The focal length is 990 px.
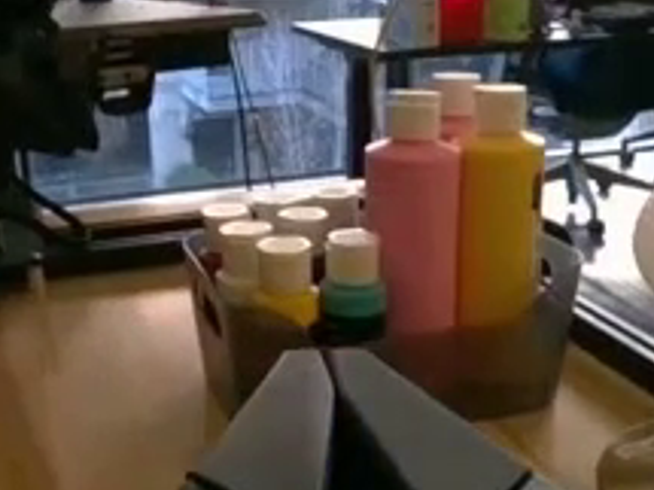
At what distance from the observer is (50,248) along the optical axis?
2.448ft

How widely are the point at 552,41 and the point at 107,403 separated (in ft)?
7.00

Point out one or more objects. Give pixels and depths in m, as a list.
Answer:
- bottles [451, 214]: 0.515 m

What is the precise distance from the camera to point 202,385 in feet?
1.88

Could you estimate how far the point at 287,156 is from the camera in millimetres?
3674

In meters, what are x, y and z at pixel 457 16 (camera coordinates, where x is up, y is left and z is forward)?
(0.560, -0.313, 2.430)

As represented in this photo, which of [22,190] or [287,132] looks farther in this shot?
[287,132]

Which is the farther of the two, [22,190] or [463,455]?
[22,190]

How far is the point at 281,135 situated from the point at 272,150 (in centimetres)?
6.6

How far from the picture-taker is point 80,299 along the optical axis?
27.65 inches

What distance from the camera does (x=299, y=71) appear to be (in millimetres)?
3616

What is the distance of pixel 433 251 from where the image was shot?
51.5 cm

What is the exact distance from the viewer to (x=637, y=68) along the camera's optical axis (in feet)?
10.02

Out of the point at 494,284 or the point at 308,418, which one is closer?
the point at 308,418

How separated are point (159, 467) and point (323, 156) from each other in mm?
3213

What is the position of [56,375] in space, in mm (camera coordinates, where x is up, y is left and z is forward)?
(-79, 164, 586)

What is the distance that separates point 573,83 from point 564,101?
6.6 centimetres

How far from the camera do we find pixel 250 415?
8.7 cm
